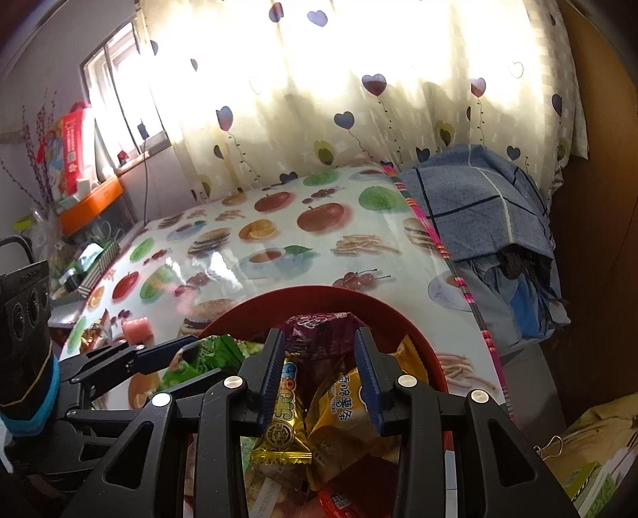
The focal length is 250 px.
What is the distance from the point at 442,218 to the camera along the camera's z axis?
47.5 centimetres

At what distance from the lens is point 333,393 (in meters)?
0.132

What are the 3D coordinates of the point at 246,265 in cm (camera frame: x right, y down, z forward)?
(-10.8, -0.9, 35.9)

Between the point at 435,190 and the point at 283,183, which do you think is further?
the point at 283,183

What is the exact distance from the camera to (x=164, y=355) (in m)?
0.147

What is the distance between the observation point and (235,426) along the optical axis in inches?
2.53

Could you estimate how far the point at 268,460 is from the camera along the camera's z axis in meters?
0.111

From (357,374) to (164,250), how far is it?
515 mm

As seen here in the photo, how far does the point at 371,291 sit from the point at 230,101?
52.6cm

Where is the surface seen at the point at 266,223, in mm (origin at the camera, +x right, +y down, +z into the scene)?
(-95, -88, 442)

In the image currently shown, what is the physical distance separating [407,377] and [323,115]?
587 mm

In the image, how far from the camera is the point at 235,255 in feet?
1.272

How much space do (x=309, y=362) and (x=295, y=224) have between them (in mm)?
288

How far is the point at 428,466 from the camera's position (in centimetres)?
4.2

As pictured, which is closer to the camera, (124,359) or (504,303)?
(124,359)

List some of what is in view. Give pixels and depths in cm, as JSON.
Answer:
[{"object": "gold candy", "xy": [281, 434], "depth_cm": 12.2}, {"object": "purple packet", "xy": [319, 330], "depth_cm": 17.3}]

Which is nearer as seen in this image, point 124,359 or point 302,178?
point 124,359

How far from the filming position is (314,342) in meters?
0.173
